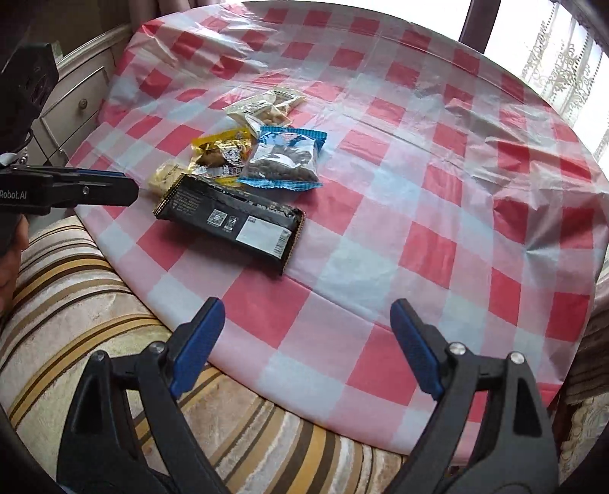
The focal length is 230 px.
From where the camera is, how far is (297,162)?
0.720ft

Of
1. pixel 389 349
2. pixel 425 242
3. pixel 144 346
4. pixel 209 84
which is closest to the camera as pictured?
pixel 144 346

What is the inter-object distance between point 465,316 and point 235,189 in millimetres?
242

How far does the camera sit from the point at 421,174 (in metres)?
0.257

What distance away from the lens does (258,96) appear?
28.4cm

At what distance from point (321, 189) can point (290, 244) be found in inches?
3.03

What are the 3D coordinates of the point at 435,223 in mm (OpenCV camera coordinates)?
(134, -14, 221)

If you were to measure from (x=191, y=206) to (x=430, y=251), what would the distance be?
22.3 cm

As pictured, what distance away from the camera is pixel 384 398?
0.138 m

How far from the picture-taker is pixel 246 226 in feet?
0.603

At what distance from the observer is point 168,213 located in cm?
17.8

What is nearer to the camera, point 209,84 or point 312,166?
point 312,166

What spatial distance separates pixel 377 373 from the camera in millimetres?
148

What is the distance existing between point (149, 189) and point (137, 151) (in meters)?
0.100

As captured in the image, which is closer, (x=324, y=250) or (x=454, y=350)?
(x=454, y=350)

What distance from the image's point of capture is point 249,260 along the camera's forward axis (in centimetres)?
18.7

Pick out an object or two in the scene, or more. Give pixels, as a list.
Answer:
- striped cushion (94, 304)
- cream drawer cabinet (75, 102)

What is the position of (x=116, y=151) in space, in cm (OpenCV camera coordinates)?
(-30.0, -13.5, 25.8)
